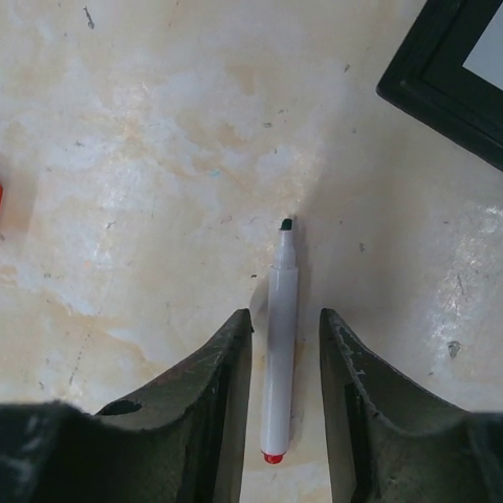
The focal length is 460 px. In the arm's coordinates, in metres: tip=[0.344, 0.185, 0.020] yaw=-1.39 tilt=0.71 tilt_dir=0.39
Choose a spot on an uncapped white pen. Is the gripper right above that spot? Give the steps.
Uncapped white pen: pixel (280, 368)
Where the gripper would land: (288, 314)
Error right in the image ~ -0.003 m
Error up in the image ~ -0.020 m
Image right, in the arm's axes = (cos(yaw), sin(yaw)) = (cos(-1.39), sin(-1.39)) = (0.180, -0.984)
Image up, in the arm's axes = (-sin(yaw), cos(yaw)) = (0.984, 0.180)
Move = error right * image right + error up * image up = -0.003 * (0.180, -0.984) + (-0.020) * (0.984, 0.180) = (-0.020, -0.001) m
Goal = tip + move = (0.344, 0.185) + (-0.020, -0.001) = (0.324, 0.184) m
Distance to move = sqrt((-0.020)**2 + (-0.001)**2) = 0.02002 m
Lined up (within 0.02 m)? 0.02002 >= 0.02, so no
